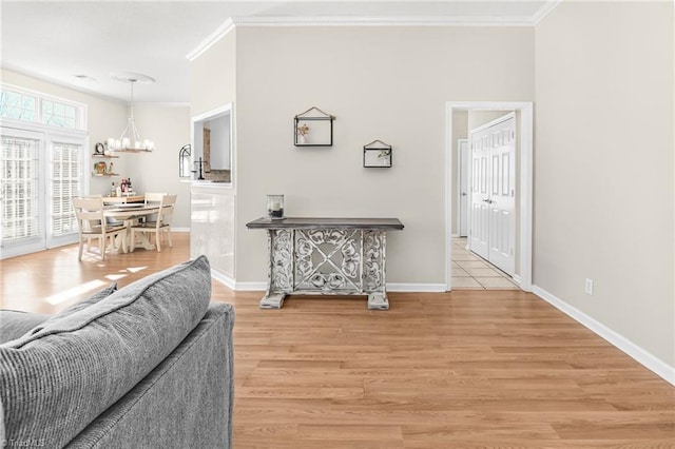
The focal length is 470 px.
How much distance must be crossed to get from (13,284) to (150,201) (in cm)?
409

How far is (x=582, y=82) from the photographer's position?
384 centimetres

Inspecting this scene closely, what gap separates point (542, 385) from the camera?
8.76 feet

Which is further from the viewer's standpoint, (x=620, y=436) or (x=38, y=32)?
(x=38, y=32)

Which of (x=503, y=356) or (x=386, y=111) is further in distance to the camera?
(x=386, y=111)

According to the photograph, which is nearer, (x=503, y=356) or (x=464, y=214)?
(x=503, y=356)

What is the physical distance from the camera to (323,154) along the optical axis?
4.95 metres

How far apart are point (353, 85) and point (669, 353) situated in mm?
3558

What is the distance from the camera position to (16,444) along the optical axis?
2.42ft

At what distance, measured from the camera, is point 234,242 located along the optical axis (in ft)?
16.6

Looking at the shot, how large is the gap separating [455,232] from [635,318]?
23.5 feet

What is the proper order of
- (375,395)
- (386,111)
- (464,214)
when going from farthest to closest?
(464,214) → (386,111) → (375,395)

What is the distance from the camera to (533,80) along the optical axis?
488cm

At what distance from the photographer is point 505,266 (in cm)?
589

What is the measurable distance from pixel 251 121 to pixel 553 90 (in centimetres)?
299

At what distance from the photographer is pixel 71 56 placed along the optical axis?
250 inches

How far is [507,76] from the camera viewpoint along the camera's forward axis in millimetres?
4863

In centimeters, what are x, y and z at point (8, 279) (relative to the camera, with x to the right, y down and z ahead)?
(-382, 64, 547)

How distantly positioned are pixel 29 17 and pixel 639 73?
18.6 feet

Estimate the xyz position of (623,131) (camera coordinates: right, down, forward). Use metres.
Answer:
(1.96, -0.64, 3.22)

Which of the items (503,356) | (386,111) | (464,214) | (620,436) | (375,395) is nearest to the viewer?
(620,436)

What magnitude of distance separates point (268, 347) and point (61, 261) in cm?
485

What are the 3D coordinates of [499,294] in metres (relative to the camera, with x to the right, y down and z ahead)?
(1.67, 0.72, 4.85)
